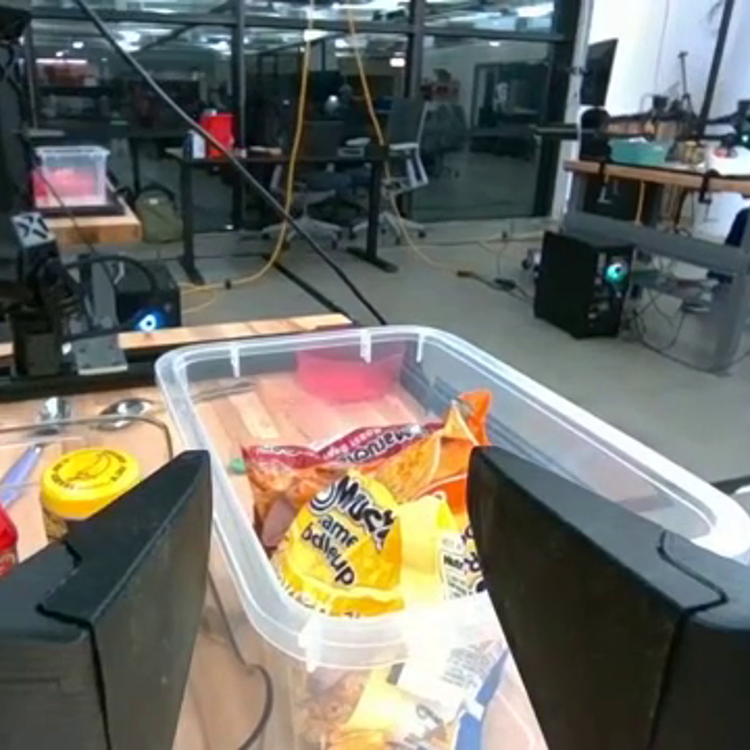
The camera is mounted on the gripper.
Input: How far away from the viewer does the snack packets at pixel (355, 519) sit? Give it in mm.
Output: 274
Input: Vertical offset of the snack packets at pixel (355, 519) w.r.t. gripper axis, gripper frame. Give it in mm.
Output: down by 95
